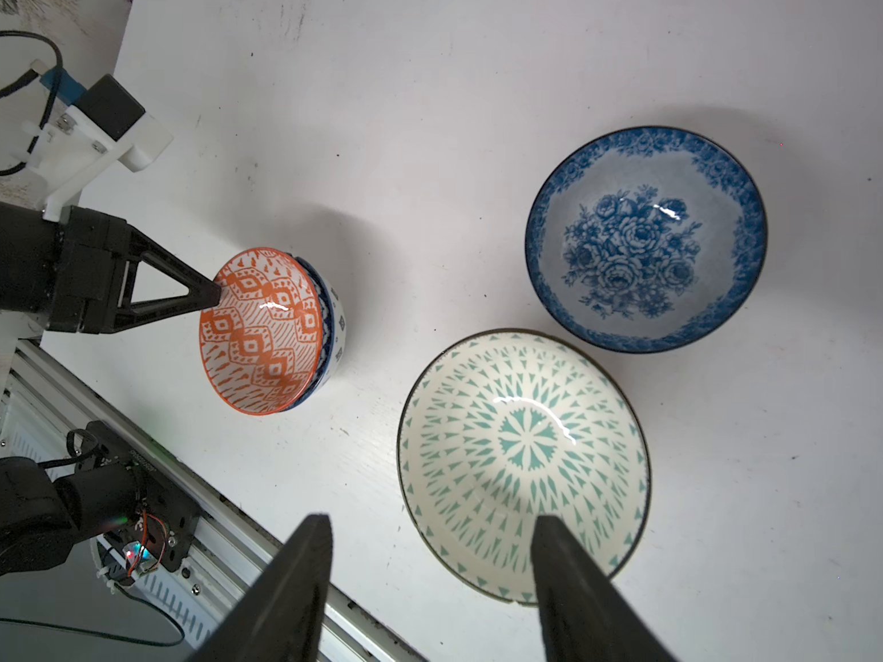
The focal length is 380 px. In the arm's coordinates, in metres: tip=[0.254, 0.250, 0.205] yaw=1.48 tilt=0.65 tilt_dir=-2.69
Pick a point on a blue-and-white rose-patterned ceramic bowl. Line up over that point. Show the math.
Blue-and-white rose-patterned ceramic bowl: at (646, 221)
Going straight down, the gripper lands at: (514, 430)
Error right in the image: about 0.079 m
Error up in the image: about 0.122 m
Image right, in the arm's axes = (cos(yaw), sin(yaw)) = (cos(1.48), sin(1.48)) = (0.091, 0.996)
Image up, in the arm's axes = (-sin(yaw), cos(yaw)) = (-0.996, 0.091)
Move = error right * image right + error up * image up = 0.079 * (0.091, 0.996) + 0.122 * (-0.996, 0.091) = (-0.114, 0.090) m
Goal = tip + move = (0.254, 0.250) + (-0.114, 0.090) = (0.140, 0.340) m
Length of the move = sqrt((-0.114)^2 + 0.090^2) = 0.145 m
Lined up before moving (within 0.02 m)? 0.145 >= 0.02, so no
